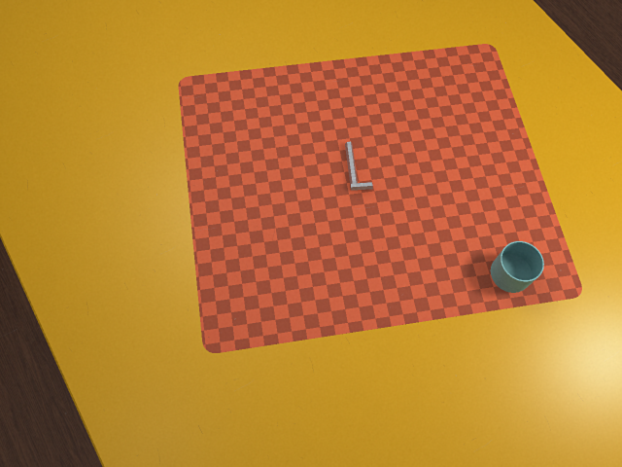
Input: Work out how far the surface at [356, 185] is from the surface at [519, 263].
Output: roughly 189 mm
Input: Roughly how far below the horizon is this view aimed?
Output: roughly 66°
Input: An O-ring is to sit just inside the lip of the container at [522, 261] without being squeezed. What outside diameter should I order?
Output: roughly 40 mm
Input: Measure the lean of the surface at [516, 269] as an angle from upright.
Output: roughly 90°
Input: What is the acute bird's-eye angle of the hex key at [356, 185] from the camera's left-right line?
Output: roughly 85°
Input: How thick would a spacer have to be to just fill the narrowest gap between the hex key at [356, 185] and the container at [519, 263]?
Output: roughly 148 mm
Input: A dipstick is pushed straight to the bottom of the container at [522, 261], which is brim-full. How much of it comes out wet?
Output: roughly 30 mm
